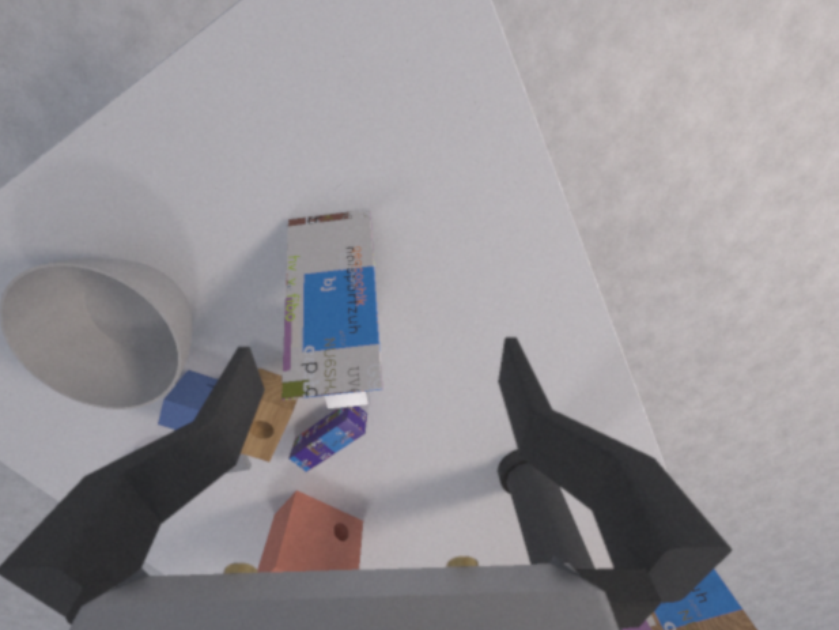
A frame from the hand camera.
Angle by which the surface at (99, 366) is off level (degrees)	70
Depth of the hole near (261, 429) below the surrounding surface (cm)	1.6
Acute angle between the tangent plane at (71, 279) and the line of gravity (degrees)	23
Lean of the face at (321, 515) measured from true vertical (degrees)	0
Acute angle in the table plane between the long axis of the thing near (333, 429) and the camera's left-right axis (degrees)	39
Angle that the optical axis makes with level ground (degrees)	63
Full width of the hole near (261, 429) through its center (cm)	3.0
